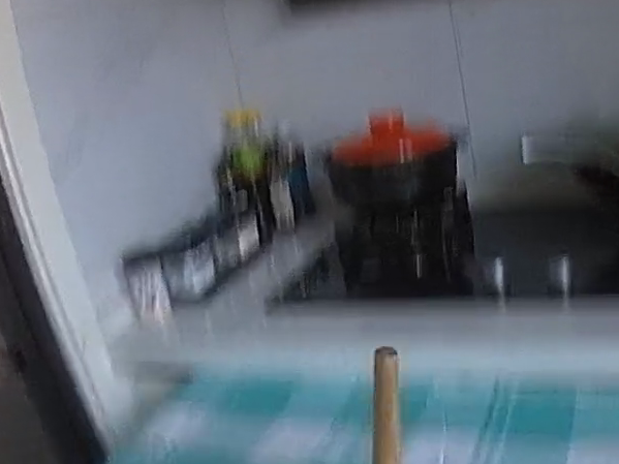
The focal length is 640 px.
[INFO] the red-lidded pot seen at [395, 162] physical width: 20 centimetres
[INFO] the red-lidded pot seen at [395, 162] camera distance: 91 centimetres
